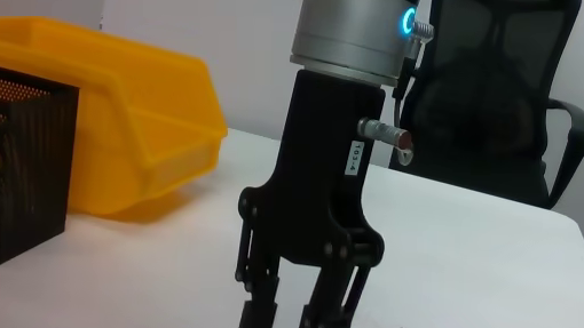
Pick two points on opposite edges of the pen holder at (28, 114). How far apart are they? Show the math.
Real span ≈ 12.2 cm
Opposite edges: (28, 75), (28, 249)
Span in pixels = 249 - 75 = 174 px
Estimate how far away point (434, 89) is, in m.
2.341
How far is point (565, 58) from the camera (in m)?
2.606
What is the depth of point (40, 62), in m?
0.516
